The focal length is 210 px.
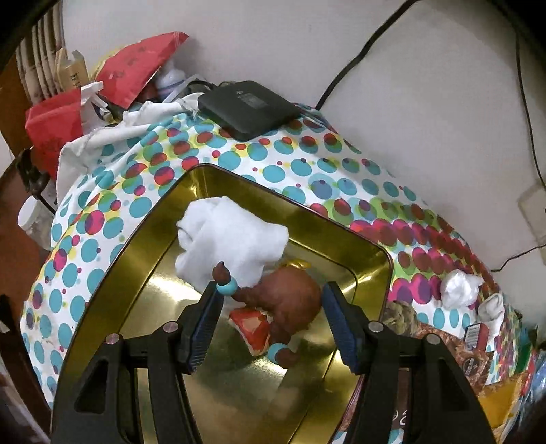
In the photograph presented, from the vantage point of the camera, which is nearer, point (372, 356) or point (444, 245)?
point (372, 356)

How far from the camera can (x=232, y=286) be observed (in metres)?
0.104

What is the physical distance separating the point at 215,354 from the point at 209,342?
0.055m

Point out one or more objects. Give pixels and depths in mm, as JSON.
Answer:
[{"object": "white folded cloth", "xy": [229, 239], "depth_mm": 115}, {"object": "gold metal tray", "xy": [341, 232], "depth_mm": 131}]

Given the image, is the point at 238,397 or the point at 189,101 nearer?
the point at 238,397

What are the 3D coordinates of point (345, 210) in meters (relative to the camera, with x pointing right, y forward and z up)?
(0.074, 0.204, 0.022)

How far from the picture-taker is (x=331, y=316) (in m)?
0.095

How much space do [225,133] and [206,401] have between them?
0.262m

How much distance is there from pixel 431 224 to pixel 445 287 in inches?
3.97

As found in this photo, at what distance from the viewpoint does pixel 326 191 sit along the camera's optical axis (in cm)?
21.1

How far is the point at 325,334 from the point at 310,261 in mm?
60

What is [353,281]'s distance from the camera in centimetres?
16.0

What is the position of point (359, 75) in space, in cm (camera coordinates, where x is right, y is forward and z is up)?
(10.3, 18.3, 18.6)

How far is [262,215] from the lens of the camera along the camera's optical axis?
0.151 m

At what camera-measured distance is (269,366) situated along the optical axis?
12.8 cm

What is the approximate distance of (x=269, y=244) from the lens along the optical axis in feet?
0.404

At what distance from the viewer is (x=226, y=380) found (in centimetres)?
11.8

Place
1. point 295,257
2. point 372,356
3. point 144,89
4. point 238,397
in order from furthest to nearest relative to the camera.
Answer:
point 144,89 > point 295,257 > point 238,397 > point 372,356
